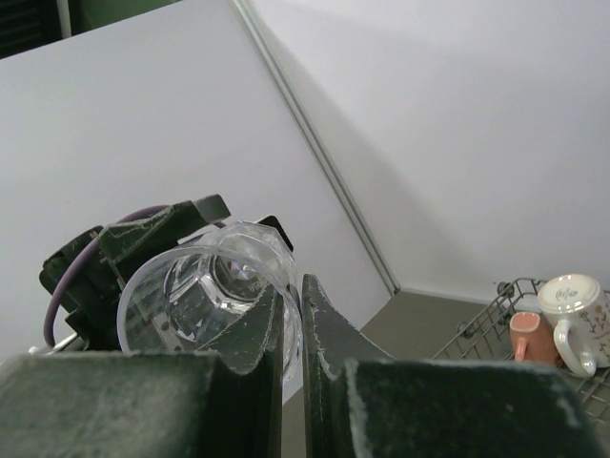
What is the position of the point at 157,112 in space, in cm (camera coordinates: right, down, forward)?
(-33.2, -27.0, 83.8)

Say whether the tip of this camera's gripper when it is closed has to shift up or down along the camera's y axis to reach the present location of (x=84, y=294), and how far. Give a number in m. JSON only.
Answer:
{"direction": "down", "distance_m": 0.030}

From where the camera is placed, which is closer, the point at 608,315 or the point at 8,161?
the point at 608,315

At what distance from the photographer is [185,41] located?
0.866 metres

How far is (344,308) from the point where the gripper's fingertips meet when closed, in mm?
938

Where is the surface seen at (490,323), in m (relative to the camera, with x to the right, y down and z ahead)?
(0.383, 0.189, 0.765)

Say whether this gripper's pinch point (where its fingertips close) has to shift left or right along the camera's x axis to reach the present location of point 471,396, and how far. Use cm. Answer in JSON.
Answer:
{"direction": "right", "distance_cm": 1.8}

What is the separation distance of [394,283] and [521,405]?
1121mm

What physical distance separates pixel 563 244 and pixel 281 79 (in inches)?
28.68

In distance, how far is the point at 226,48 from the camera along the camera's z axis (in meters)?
0.911

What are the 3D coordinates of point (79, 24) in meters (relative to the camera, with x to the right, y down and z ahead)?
(-1.801, -1.660, 2.952)

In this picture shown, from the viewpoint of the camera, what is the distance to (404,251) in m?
1.004

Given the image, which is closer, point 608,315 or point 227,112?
point 608,315

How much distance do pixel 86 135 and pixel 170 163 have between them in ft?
0.572

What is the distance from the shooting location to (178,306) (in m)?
0.172

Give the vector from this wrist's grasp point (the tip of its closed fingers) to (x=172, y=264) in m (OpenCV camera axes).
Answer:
(-0.054, -0.006, 0.015)

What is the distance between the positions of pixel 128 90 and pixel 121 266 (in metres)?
0.717

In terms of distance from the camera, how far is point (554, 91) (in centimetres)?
52.6

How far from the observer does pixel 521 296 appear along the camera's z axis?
708mm

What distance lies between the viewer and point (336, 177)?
1.030m

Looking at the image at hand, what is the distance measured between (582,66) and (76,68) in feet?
2.933

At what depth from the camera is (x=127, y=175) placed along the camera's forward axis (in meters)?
0.808

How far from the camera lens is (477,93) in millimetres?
613

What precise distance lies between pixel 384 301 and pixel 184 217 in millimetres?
969

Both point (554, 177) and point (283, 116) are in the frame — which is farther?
point (283, 116)

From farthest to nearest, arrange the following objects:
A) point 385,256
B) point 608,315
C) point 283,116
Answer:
point 385,256, point 283,116, point 608,315

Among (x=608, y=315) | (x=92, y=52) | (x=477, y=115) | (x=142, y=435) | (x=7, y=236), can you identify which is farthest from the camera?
(x=92, y=52)
